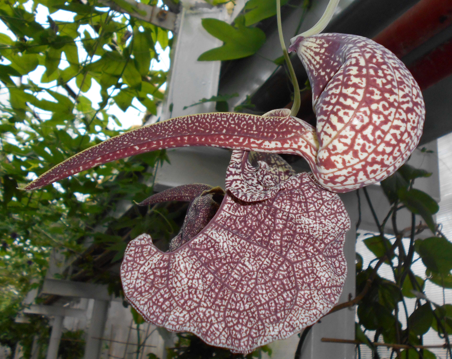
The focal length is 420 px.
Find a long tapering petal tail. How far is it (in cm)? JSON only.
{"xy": [194, 135], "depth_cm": 18.0}
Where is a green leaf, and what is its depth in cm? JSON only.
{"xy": [232, 40], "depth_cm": 36.0}
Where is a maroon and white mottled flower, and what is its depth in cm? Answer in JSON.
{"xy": [342, 131], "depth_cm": 17.1}
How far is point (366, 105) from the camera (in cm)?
16.9
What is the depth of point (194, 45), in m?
0.479
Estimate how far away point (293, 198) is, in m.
0.201
